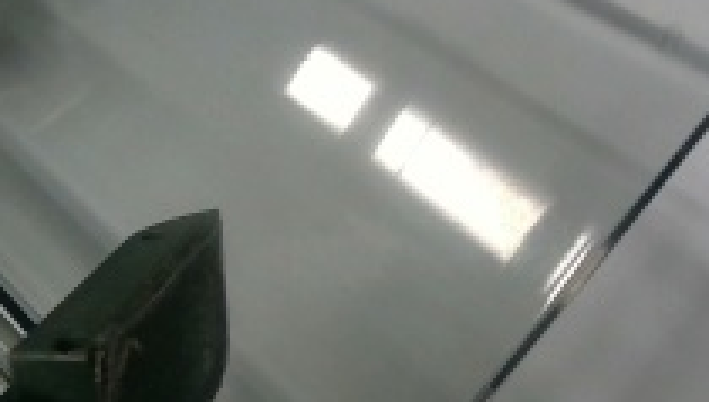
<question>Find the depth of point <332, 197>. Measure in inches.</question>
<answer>around 6.6 in</answer>
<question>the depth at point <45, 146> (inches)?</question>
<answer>around 7.5 in</answer>
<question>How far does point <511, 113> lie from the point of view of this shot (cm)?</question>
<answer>around 17.2 cm</answer>
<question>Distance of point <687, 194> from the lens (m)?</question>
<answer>around 0.154 m</answer>
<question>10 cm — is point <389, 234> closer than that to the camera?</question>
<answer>no</answer>
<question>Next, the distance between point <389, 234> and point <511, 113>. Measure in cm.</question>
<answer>around 4.2 cm</answer>
